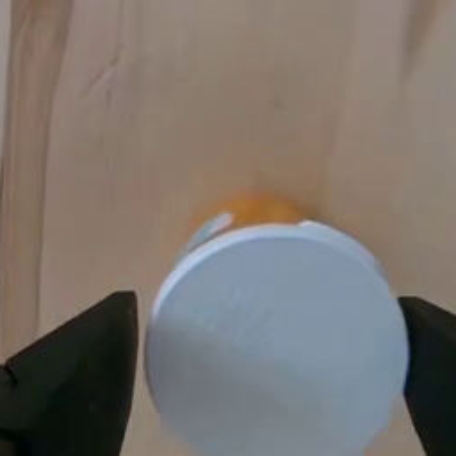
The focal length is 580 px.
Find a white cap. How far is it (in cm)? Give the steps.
Position in the image: (278, 333)
Endpoints: (147, 362), (406, 340)
Size in pixels = sqrt((406 - 147)**2 + (362 - 340)**2) = 260 px
Real size ~ 4.3 cm
Distance from the camera = focal length * real size / size in pixels = 580 * 4.3 / 260 = 9.6 cm
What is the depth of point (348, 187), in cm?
16.9
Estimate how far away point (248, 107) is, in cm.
16.2
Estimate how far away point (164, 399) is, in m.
0.099
